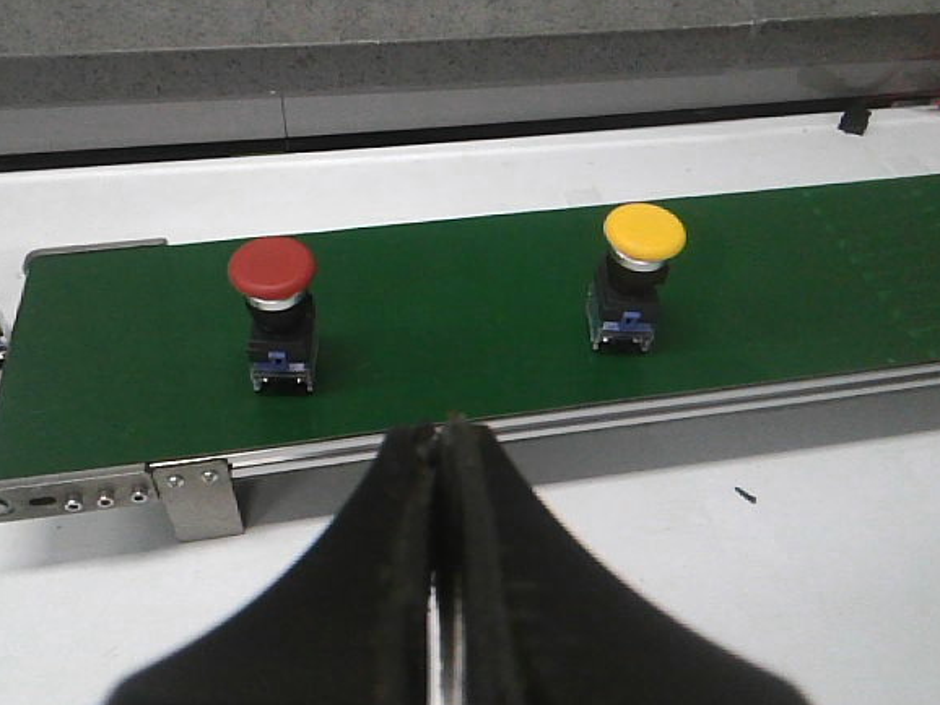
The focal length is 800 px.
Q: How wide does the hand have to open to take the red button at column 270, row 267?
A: 1.5 inches
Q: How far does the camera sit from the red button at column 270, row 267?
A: 14.3 inches
